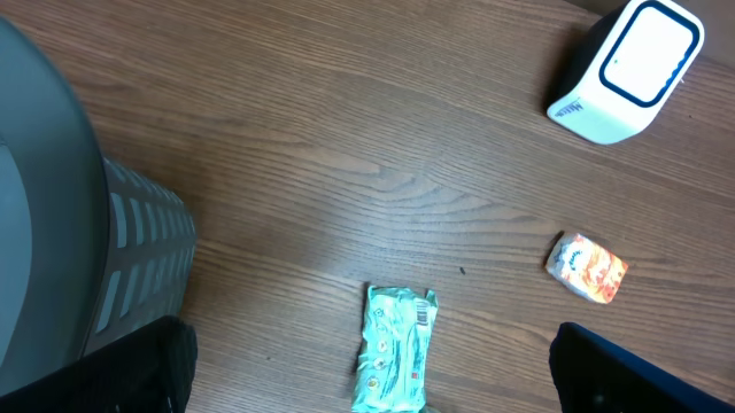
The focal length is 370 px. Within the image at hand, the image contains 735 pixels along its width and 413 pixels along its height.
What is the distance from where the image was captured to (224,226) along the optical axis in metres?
0.37

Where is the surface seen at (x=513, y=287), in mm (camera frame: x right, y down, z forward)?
(161, 89, 416)

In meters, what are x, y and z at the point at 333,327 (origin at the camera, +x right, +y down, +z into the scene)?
(-0.037, 0.124, 0.384)

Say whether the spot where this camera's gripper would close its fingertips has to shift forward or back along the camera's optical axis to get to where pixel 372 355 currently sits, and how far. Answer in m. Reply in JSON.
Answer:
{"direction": "forward", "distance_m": 0.273}

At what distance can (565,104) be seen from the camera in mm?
391

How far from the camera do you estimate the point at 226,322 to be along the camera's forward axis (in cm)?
36.8

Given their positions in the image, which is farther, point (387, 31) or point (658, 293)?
point (658, 293)

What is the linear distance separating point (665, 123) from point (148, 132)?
1.931 feet

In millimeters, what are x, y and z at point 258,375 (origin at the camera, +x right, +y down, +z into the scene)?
(-111, 169, 371)

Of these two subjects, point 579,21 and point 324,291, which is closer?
point 324,291

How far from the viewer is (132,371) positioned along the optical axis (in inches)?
2.94

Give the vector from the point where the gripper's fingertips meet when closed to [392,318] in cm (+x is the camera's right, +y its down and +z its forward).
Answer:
(2.3, 7.6, 27.4)

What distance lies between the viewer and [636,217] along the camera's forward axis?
44.4 centimetres

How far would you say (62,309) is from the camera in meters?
0.10

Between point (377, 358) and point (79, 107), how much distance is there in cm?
32.7

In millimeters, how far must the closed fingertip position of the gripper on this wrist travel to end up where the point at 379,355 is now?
294

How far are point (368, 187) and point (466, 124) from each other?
132mm

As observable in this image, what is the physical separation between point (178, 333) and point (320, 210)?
0.29 m

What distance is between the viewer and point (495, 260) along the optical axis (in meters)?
0.41

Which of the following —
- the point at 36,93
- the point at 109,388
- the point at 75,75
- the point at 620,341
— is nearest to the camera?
the point at 109,388

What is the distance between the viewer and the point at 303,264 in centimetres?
38.1

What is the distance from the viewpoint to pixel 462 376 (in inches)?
15.89

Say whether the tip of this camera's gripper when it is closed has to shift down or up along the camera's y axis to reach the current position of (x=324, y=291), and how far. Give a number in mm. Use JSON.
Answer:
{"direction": "down", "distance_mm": 53}

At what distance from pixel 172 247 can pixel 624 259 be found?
477 mm

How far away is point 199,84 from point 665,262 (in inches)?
22.37

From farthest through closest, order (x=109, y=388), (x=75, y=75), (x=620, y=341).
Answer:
1. (x=620, y=341)
2. (x=75, y=75)
3. (x=109, y=388)
